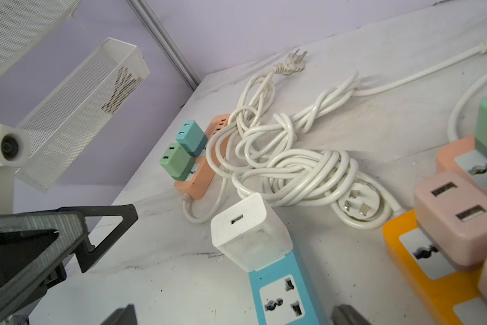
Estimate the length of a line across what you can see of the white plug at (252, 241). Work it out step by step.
Actual span ≈ 6.2 cm
Edge pixels: (232, 206), (266, 265)
Apparent span = √((266 − 232)² + (265 − 206)²) = 68 px
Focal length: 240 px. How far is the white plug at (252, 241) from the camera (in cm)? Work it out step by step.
Depth = focal length × actual span ÷ apparent span = 240 × 6.2 ÷ 68 = 21.9 cm
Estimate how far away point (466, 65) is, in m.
0.272
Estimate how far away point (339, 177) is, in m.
0.241
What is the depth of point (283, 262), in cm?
22.5
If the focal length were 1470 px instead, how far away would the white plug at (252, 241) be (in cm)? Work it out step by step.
Depth = focal length × actual span ÷ apparent span = 1470 × 6.2 ÷ 68 = 134.0 cm
